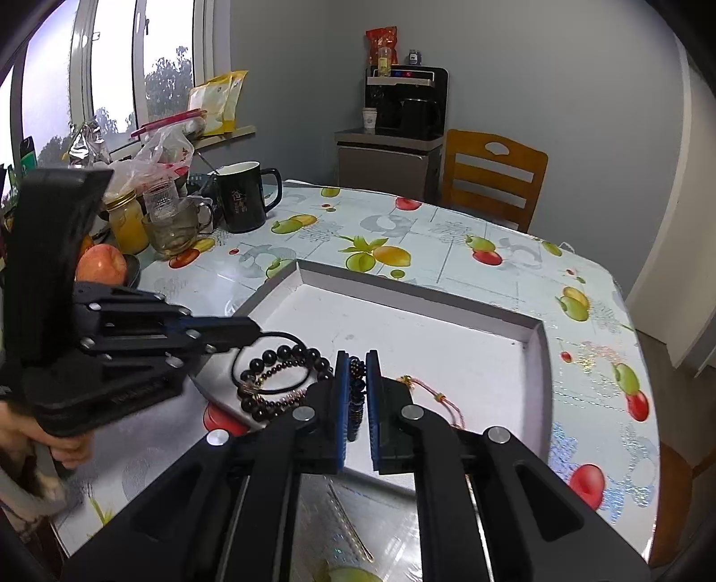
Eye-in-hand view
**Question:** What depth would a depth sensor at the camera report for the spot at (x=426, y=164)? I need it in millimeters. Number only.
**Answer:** 954

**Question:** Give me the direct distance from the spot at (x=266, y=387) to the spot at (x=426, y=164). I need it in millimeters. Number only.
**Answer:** 995

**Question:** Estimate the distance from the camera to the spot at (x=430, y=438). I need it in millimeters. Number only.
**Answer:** 68

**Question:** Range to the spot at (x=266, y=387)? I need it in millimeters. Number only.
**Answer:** 232

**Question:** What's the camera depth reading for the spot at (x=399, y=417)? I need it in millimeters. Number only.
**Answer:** 78

